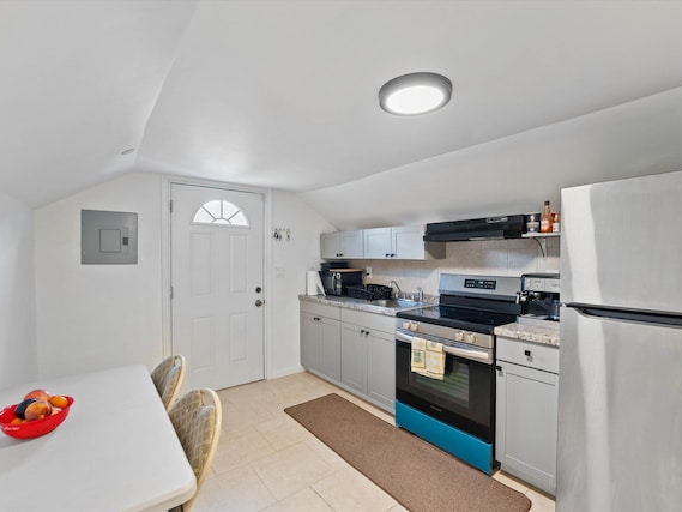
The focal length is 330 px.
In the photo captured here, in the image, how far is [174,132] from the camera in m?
1.95

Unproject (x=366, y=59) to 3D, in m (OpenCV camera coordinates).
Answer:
(0.09, -0.75, 1.25)

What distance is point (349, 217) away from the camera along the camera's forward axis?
3.94 m

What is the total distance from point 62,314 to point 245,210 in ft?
5.99

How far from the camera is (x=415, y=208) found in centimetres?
322

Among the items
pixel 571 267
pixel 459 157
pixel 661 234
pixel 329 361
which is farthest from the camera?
pixel 329 361

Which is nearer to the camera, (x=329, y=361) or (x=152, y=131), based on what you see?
(x=152, y=131)

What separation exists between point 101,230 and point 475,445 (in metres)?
3.33

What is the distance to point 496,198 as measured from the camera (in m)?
2.63

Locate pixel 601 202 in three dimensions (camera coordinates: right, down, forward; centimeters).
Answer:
(119, -25, 153)

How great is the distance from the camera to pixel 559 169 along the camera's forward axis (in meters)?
2.15

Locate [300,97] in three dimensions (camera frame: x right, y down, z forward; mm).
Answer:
(-194, -747, 1545)

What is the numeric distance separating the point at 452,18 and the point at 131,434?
1907 mm

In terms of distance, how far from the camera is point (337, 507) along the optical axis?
1.89 m

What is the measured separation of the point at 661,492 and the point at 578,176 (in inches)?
65.7

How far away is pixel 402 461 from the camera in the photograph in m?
2.30

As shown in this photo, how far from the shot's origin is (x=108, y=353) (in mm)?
2784

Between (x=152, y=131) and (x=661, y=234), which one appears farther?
(x=152, y=131)

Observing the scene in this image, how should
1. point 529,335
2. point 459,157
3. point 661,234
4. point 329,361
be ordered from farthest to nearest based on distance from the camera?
point 329,361
point 459,157
point 529,335
point 661,234

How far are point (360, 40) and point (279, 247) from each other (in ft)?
9.45

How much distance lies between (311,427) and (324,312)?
1204 mm

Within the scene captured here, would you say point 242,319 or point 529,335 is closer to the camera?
point 529,335

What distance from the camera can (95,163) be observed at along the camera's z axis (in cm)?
197
